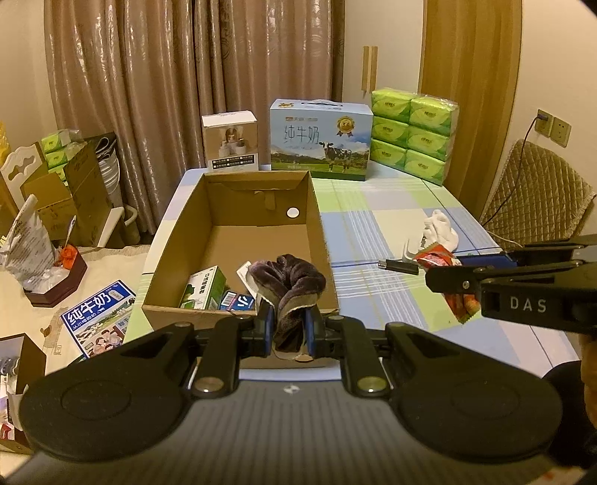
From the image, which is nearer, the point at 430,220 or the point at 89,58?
the point at 430,220

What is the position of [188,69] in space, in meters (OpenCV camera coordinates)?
(-0.557, -0.907, 1.243)

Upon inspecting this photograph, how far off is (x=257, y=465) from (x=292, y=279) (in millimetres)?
118

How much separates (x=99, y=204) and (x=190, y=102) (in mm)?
748

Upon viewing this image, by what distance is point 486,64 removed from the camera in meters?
0.675

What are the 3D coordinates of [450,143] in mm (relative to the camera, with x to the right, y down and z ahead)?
(473, -277, 695)

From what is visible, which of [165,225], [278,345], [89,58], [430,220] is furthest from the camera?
[89,58]

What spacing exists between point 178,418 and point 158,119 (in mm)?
1747

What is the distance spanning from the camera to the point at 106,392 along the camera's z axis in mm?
48

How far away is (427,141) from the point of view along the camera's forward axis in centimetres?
72.5

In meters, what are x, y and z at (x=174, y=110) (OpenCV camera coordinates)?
(-0.672, -0.728, 1.393)

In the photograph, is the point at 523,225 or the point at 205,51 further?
the point at 205,51

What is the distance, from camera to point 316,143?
0.725 m

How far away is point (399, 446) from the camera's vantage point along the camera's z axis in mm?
39

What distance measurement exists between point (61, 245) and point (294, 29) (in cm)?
160.0

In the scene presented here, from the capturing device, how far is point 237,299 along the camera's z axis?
404 millimetres

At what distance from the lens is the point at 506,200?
864mm

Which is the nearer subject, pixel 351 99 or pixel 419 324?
pixel 419 324

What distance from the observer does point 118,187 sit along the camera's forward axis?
1.393 meters

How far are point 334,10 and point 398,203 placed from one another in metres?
1.263

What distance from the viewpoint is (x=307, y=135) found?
71.2 cm

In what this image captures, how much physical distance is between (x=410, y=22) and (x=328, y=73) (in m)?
0.789

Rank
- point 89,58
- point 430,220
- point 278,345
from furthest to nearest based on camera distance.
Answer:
point 89,58, point 430,220, point 278,345
